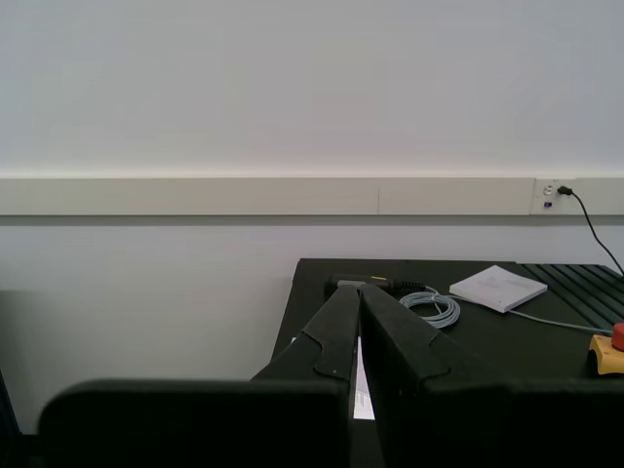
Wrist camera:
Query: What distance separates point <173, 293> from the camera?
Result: 1.228 meters
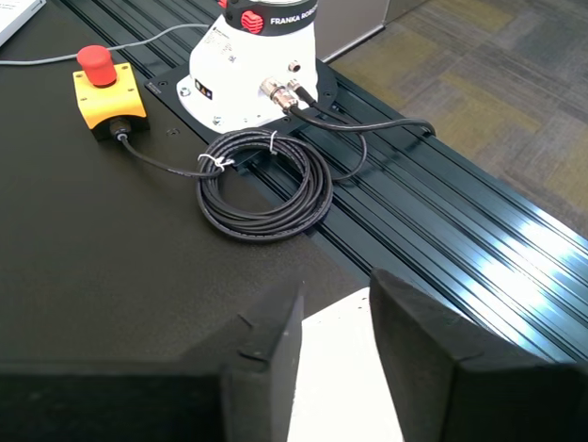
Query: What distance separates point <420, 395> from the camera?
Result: 0.070 meters
